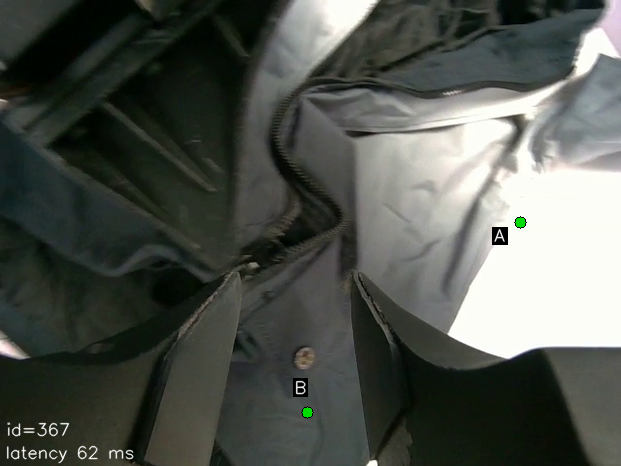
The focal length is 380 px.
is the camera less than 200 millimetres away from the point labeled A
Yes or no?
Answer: No.
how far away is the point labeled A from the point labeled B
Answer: Roughly 311 millimetres.
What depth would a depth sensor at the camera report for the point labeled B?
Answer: Roughly 302 millimetres.
